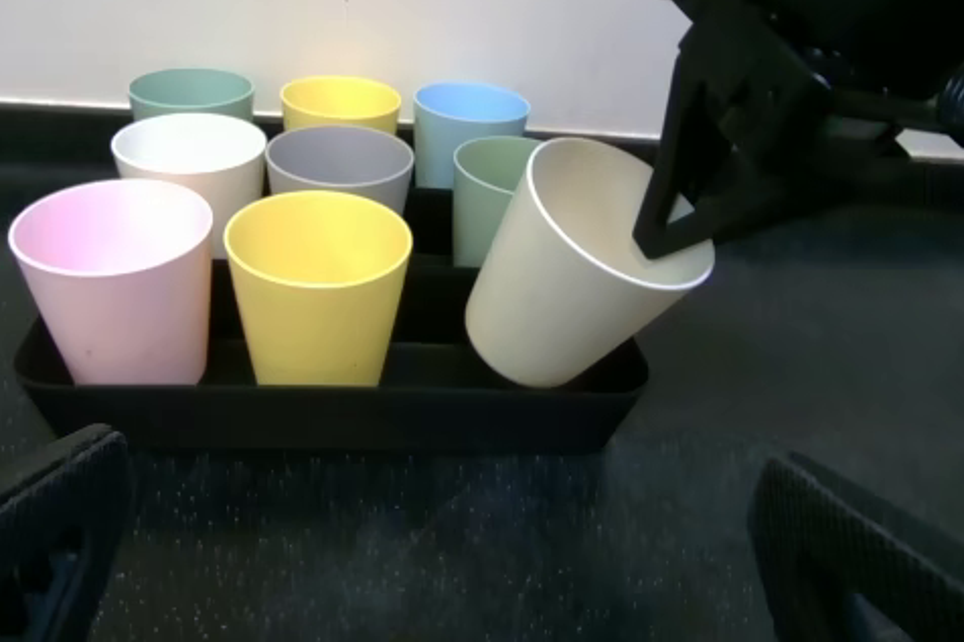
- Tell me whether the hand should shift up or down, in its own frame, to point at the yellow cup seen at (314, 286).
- down
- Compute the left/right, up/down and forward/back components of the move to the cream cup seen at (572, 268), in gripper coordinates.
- right 2.0 inches, down 1.1 inches, forward 5.8 inches
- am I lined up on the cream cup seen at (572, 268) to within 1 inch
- no
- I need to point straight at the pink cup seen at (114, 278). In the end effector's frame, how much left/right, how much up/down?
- left 4.7 inches, down 1.4 inches
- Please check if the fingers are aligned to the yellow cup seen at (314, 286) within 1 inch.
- no
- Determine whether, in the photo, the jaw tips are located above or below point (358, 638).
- above
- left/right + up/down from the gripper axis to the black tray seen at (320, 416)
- left 1.9 inches, down 4.2 inches
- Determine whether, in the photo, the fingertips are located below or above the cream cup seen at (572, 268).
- below
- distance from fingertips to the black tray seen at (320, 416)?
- ~7.6 inches
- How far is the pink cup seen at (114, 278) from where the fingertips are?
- ~7.5 inches
